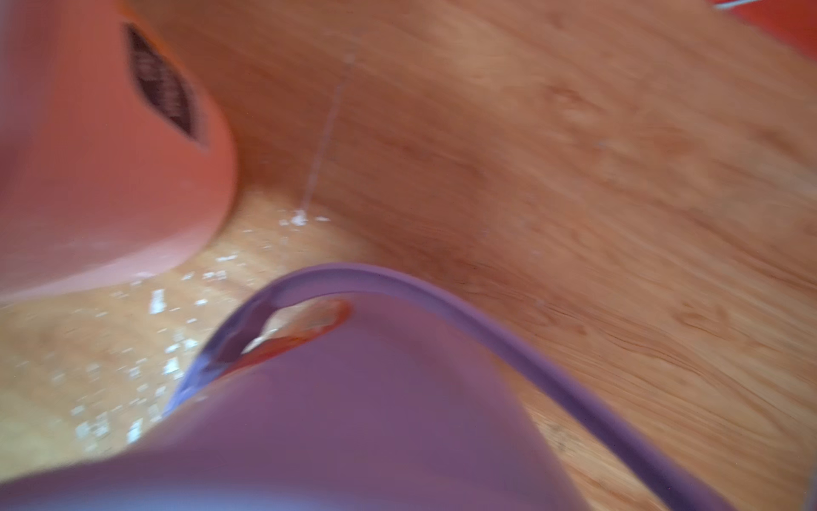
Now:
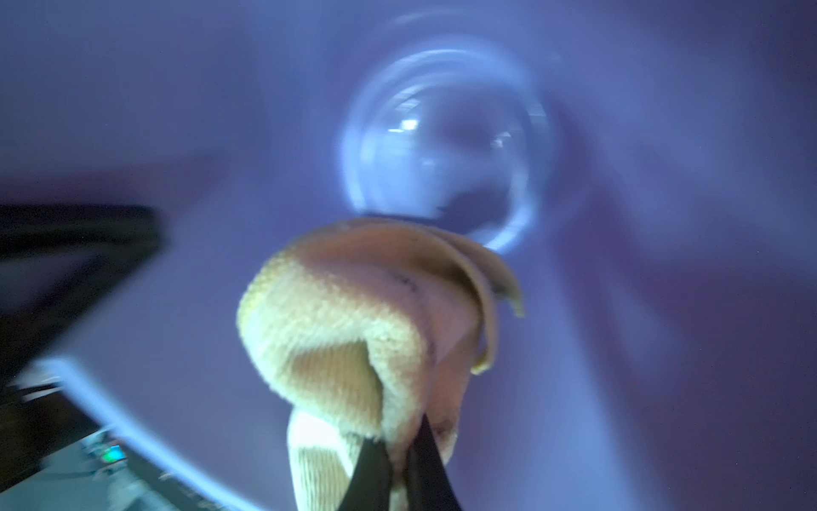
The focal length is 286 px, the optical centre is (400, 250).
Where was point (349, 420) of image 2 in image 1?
out of view
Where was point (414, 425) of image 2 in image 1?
moved
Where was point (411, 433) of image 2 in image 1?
moved
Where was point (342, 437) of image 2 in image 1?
out of view
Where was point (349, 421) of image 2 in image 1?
out of view
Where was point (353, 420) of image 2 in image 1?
out of view
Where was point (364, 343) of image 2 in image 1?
out of view
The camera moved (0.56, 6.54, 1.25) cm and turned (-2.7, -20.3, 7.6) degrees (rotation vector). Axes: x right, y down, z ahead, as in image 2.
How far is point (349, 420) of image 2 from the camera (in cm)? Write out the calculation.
Match in image 1: out of view, so can't triangulate
Depth by eye: about 7.7 cm
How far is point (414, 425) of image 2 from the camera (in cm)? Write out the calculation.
Match in image 1: it moved, so can't triangulate
Depth by eye: about 7.5 cm
